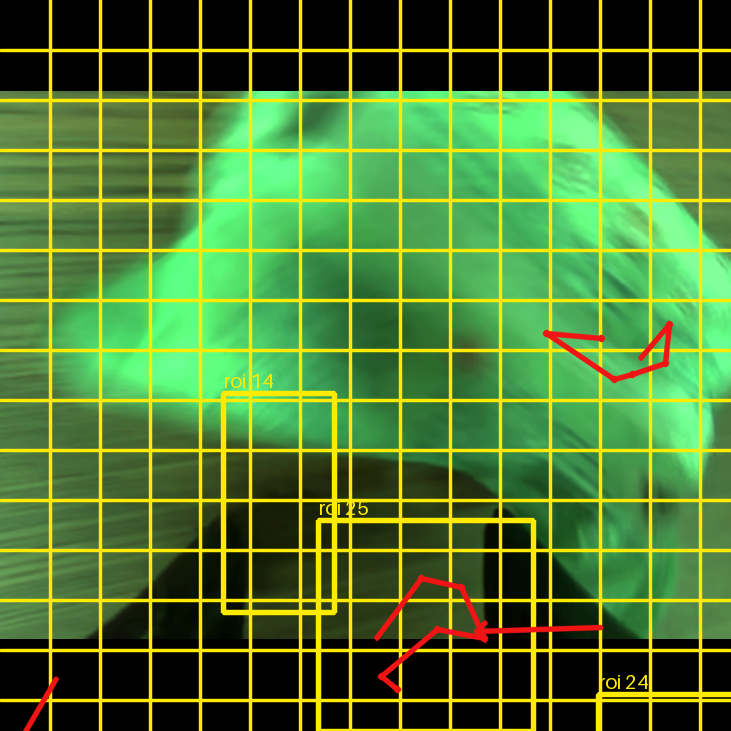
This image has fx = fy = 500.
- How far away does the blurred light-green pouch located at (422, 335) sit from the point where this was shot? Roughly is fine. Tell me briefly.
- Looks like 4 in.
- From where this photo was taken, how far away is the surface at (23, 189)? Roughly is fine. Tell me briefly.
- Estimated at 3 in.
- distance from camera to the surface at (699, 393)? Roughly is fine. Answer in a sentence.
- The surface at (699, 393) sits about 5 in away.
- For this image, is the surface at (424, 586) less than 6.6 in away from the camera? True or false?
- true
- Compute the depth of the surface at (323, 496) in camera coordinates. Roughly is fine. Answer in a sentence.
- I'd say 4 in.
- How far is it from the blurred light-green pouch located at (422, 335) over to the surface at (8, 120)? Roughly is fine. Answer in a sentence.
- They're about 3 in apart.
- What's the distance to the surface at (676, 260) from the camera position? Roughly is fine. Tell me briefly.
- 5 in from the camera.
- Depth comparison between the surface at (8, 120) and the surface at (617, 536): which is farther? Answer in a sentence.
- The surface at (617, 536) is further away.
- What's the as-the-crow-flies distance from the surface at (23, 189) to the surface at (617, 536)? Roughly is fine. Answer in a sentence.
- That's roughly 6 in.
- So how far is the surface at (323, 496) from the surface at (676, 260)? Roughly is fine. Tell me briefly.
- Looks like 4 in.
